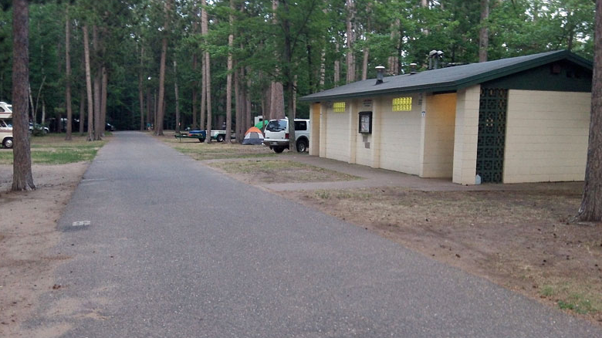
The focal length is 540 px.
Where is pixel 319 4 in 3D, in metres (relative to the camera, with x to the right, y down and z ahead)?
(0.93, -8.09, 26.49)

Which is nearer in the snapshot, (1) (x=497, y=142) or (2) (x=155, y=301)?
(2) (x=155, y=301)

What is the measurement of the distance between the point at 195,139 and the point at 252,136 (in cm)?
1282

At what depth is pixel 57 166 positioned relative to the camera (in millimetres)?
20643

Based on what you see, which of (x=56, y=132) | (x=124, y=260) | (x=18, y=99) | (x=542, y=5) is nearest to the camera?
(x=124, y=260)

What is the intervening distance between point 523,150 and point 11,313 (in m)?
14.0

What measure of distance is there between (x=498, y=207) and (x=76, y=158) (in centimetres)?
1960

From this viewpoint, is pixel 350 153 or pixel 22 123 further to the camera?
pixel 350 153

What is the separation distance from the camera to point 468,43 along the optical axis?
30.5 metres

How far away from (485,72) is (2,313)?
1267 centimetres

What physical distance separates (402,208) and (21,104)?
30.3 feet

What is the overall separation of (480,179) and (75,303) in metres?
12.2

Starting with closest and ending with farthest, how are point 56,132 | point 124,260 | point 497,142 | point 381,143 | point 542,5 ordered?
point 124,260, point 497,142, point 381,143, point 542,5, point 56,132

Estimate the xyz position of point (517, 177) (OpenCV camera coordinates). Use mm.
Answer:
(6197, 254, 15455)

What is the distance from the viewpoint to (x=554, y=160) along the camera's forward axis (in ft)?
51.7

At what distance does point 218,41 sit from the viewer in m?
40.1

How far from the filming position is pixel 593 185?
30.0 feet

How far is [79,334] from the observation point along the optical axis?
4.37 metres

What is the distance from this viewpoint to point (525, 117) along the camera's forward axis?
15226 mm

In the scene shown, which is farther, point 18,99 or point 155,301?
point 18,99

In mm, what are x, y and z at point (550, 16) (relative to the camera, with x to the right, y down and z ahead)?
(11163, -6816, 24131)

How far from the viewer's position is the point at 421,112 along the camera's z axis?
1655 centimetres

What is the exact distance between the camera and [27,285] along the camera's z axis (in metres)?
5.71
